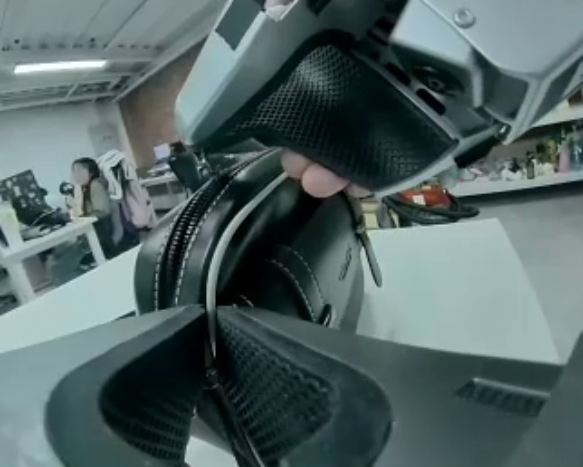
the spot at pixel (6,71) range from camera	1.620 meters.
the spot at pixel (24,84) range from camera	1.942 meters.
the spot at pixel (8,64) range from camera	1.411 meters.
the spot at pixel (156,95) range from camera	3.303 meters.
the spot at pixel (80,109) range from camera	3.047 meters.
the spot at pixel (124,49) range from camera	2.543 meters.
